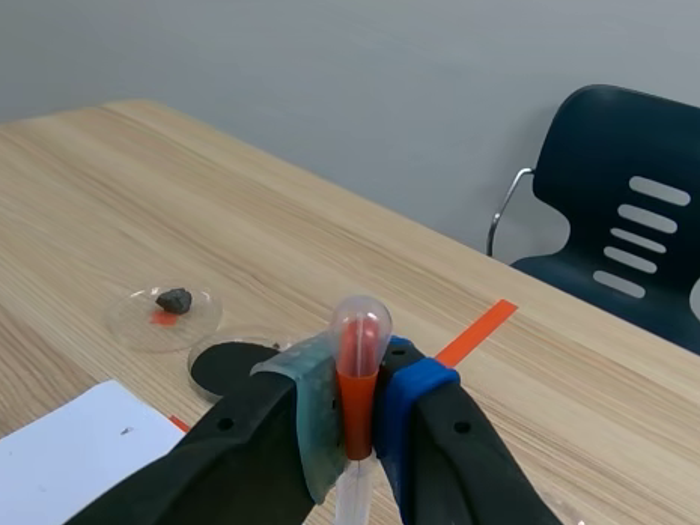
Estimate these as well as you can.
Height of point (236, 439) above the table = 272 mm
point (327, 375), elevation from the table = 262 mm
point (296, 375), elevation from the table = 267 mm
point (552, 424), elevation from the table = 0 mm
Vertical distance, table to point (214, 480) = 273 mm
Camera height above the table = 339 mm
